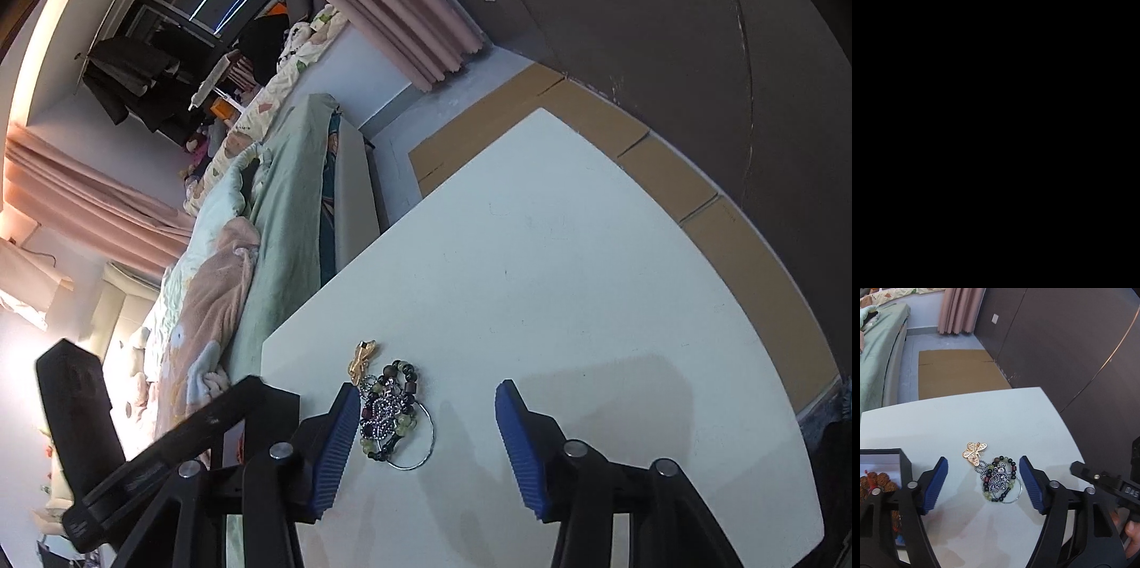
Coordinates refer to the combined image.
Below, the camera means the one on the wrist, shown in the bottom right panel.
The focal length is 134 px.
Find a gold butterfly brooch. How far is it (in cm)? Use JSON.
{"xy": [975, 453], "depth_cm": 20.7}
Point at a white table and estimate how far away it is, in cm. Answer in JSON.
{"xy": [950, 426], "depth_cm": 22.3}
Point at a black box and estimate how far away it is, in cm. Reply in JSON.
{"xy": [873, 459], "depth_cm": 12.9}
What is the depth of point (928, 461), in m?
0.182
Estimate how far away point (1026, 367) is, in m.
0.826
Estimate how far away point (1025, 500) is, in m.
0.185
